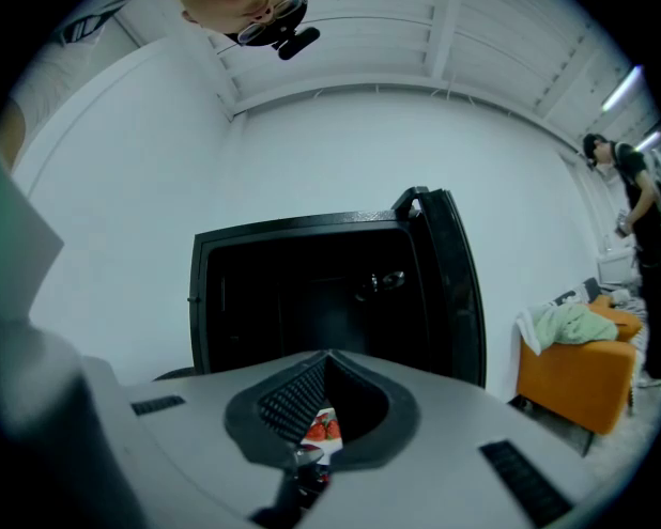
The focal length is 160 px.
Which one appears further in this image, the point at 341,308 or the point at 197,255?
the point at 341,308

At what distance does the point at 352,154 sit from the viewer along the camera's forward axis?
0.91m

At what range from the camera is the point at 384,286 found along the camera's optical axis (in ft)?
0.83

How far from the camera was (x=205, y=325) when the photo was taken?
19.0cm

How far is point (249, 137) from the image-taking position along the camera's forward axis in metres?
1.06

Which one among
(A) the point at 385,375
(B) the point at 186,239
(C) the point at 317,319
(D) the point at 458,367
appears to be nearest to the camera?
(A) the point at 385,375

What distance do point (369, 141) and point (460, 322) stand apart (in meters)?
1.18

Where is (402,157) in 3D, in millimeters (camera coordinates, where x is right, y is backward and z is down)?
(458, -873, -682)

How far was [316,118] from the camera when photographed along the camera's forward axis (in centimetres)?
103.3

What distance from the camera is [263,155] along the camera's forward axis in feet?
3.20

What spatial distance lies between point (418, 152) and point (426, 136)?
225 millimetres

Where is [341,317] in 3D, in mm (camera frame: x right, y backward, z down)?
(34, -470, 161)

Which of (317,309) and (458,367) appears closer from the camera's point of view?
(458,367)

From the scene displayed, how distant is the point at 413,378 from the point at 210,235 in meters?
0.30

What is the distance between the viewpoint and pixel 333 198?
854 millimetres

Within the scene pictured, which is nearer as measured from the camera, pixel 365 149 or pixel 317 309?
pixel 317 309

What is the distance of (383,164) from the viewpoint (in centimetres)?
87.3

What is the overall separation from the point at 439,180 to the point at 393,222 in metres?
0.94

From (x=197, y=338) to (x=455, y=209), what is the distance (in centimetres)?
39.6

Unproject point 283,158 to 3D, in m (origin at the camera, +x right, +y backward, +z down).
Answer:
(-0.309, -0.949, -0.708)

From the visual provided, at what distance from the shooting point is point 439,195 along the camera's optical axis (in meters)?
0.18

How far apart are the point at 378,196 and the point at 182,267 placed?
1.12m

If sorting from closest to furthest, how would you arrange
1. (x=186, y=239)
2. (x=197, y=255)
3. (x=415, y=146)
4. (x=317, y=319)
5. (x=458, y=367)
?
(x=458, y=367)
(x=197, y=255)
(x=317, y=319)
(x=186, y=239)
(x=415, y=146)
